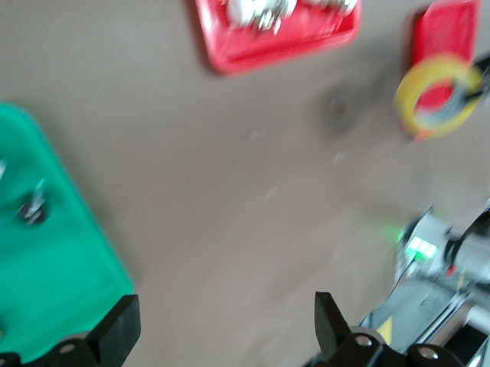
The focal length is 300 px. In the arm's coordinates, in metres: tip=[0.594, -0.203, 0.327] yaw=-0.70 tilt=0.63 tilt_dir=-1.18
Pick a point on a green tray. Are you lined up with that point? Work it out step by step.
Green tray: pixel (63, 278)
Where the gripper would land if lowered straight down: (115, 163)
Offset right in the image ≈ -0.098 m
Offset up in the image ≈ -0.157 m
Image right, in the arm's axes = (cos(yaw), sin(yaw)) = (cos(-0.70), sin(-0.70)) = (0.765, -0.644)
Image up, in the arm's axes = (-sin(yaw), cos(yaw)) = (0.644, 0.765)
Move = offset right × image right + offset up × image up = -0.098 × (0.765, -0.644) + (-0.157) × (0.644, 0.765) = (-0.176, -0.057) m
Target = tip + move = (0.594, -0.203) + (-0.176, -0.057) = (0.418, -0.260) m
Length of the move = √((-0.176)² + (-0.057)²) = 0.185 m
Lined up (within 0.02 m)? 0.185 ≥ 0.02, so no
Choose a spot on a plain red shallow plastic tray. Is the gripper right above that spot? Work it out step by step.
Plain red shallow plastic tray: pixel (237, 50)
Where the gripper would land if lowered straight down: (115, 163)
Offset right in the image ≈ 0.212 m
Offset up in the image ≈ 0.155 m
Image right, in the arm's axes = (cos(yaw), sin(yaw)) = (cos(-0.70), sin(-0.70)) = (0.765, -0.644)
Image up, in the arm's axes = (-sin(yaw), cos(yaw)) = (0.644, 0.765)
Move = offset right × image right + offset up × image up = 0.212 × (0.765, -0.644) + 0.155 × (0.644, 0.765) = (0.262, -0.018) m
Target = tip + move = (0.594, -0.203) + (0.262, -0.018) = (0.856, -0.221) m
Length of the move = √(0.262² + (-0.018)²) = 0.263 m
Lined up (within 0.02 m)? 0.263 ≥ 0.02, so no
